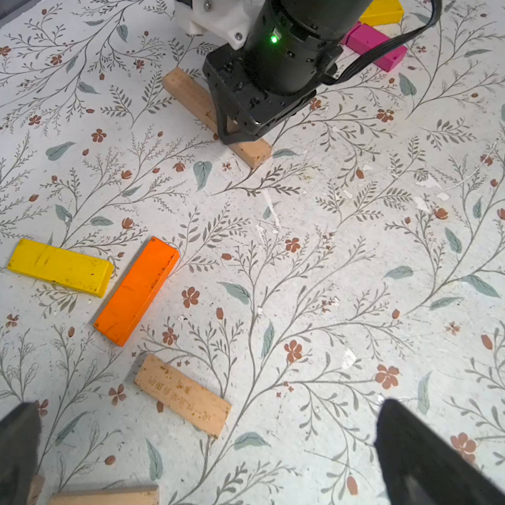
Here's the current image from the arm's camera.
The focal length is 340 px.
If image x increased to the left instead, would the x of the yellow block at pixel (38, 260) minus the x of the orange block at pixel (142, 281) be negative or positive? positive
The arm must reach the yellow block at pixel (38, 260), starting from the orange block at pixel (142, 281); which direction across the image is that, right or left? left
